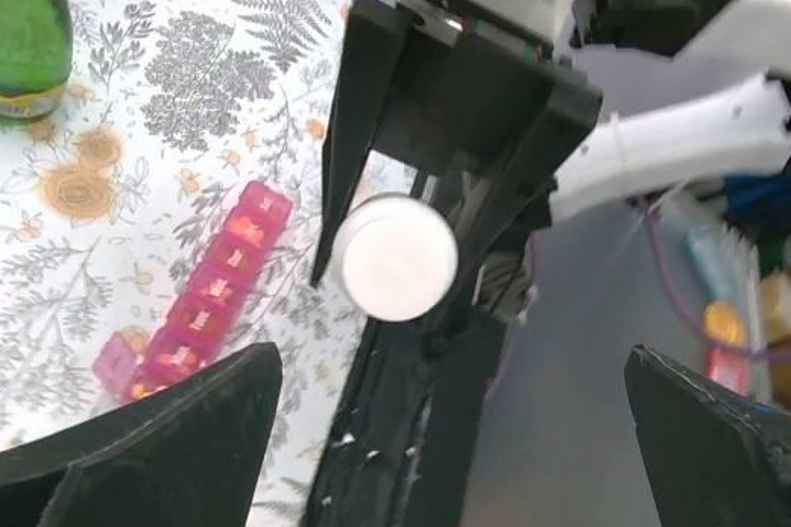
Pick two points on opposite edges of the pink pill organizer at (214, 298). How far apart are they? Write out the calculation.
Physical size ≈ 19.5 cm
Opposite edges: (119, 397), (291, 203)
Size in pixels = sqrt((291 - 119)^2 + (397 - 203)^2) = 259 px
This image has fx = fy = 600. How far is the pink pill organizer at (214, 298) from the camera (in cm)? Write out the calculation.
Distance = focal length * physical size / size in pixels = 600 * 19.5 / 259 = 45.2 cm
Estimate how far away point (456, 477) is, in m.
0.503
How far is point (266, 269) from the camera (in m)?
0.480
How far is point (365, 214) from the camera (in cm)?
22.4
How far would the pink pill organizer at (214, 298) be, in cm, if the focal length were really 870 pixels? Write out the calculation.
Distance = focal length * physical size / size in pixels = 870 * 19.5 / 259 = 65.5 cm
